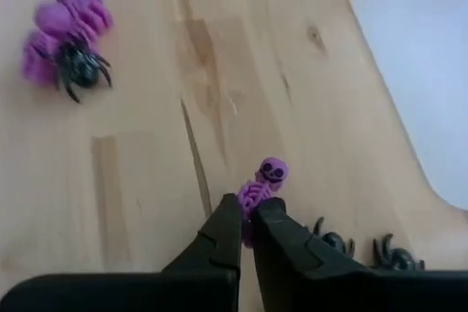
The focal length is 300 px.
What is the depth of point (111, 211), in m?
0.123
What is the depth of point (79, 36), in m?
0.138
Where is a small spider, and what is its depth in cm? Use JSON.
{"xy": [394, 259], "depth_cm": 12.7}
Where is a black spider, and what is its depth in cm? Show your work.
Location: (79, 63)
Endpoints: (55, 77), (97, 54)
Apparent size = sqrt((97 - 55)^2 + (77 - 54)^2) = 48 px
True size ≈ 2.1 cm
Depth = focal length * true size / apparent size = 300 * 2.1 / 48 = 13.1 cm
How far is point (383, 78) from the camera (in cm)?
16.5
